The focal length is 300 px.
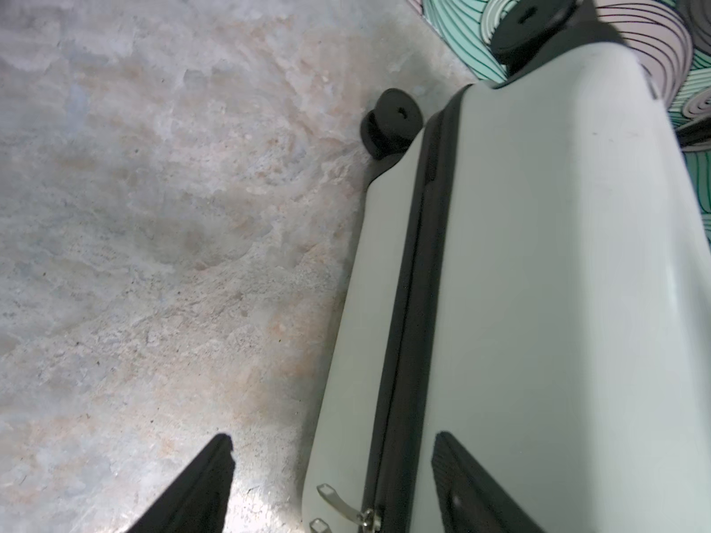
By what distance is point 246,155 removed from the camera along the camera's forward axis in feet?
0.796

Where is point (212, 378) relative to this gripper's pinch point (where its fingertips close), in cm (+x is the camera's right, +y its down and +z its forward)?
(-9.4, 2.2, 10.6)

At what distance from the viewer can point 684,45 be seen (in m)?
0.526

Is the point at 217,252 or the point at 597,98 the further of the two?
the point at 217,252

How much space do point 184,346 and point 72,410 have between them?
63mm

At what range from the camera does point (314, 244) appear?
271 millimetres

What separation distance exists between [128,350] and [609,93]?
0.290 meters

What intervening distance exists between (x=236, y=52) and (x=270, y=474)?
0.320 metres

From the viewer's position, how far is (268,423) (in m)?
0.220

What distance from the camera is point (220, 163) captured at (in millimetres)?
228

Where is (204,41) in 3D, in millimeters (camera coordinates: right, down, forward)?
(-123, -171, 234)

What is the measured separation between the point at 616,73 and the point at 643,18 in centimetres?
53.8

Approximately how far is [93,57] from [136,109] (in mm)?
36

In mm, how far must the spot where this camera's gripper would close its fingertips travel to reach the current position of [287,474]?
168

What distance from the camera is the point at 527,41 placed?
22.9 cm

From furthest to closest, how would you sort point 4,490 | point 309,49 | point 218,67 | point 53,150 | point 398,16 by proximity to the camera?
1. point 398,16
2. point 309,49
3. point 218,67
4. point 53,150
5. point 4,490

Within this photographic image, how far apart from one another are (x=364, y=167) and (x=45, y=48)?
253mm

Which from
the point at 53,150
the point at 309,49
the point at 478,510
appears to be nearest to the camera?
the point at 478,510

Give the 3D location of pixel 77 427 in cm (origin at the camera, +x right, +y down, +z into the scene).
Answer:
(-15.5, 8.4, 15.4)

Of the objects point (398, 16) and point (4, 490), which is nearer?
point (4, 490)

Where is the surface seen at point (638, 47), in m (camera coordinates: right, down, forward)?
(0.465, -0.339, 0.532)

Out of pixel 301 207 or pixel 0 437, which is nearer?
pixel 0 437

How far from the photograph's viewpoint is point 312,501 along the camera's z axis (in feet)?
0.667

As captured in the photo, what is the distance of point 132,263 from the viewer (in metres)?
0.182

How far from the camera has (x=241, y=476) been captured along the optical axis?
0.203m

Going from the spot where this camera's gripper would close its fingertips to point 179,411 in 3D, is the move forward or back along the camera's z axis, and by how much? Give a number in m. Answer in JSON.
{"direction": "forward", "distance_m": 0.091}

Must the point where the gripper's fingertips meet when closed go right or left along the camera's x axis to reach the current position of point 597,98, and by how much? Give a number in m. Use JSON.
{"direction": "right", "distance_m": 0.121}
